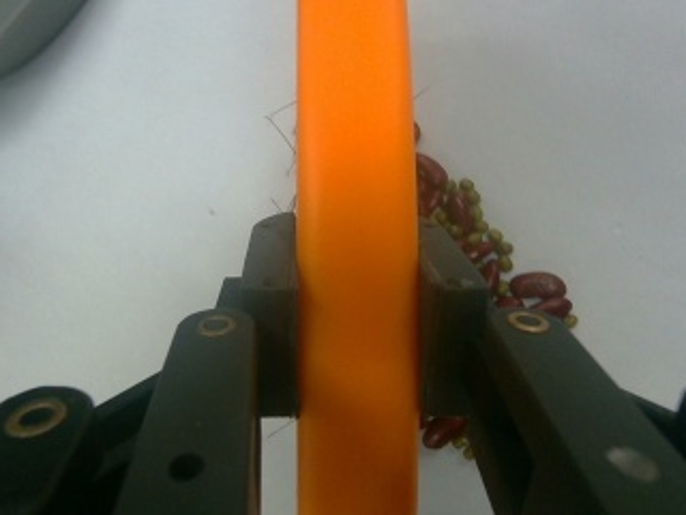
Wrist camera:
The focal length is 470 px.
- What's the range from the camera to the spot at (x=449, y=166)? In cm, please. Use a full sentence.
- The spot at (x=449, y=166) lies at roughly 16.4 centimeters from the camera.
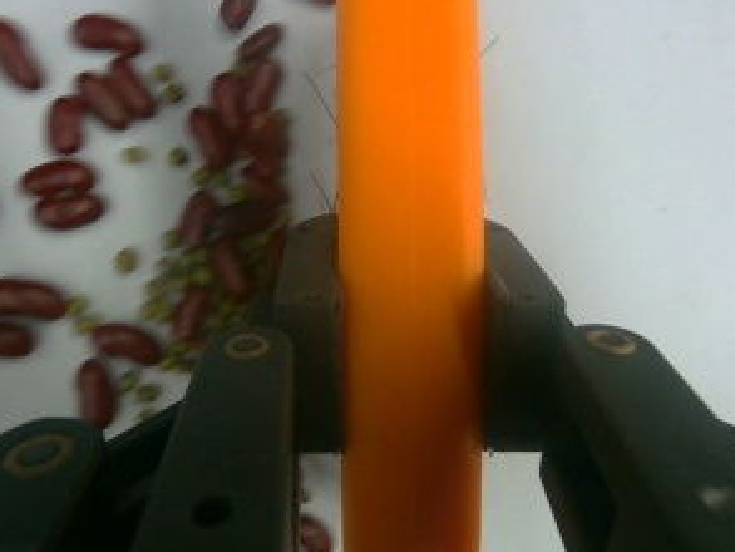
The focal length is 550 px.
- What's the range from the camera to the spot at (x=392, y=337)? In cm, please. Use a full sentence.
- The spot at (x=392, y=337) lies at roughly 6.7 centimeters from the camera.
